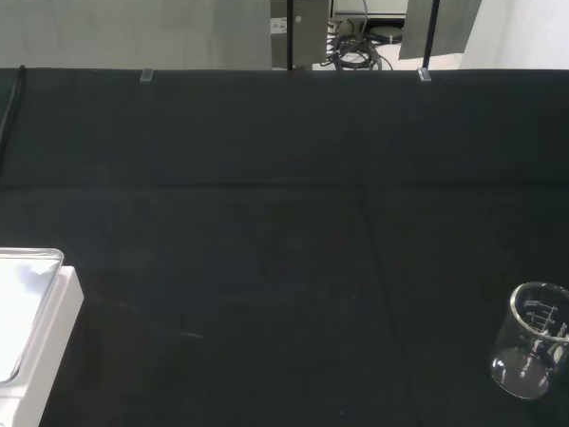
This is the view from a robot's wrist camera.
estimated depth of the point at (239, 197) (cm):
79.5
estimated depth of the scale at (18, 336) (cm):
54.9
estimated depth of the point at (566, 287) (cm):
68.2
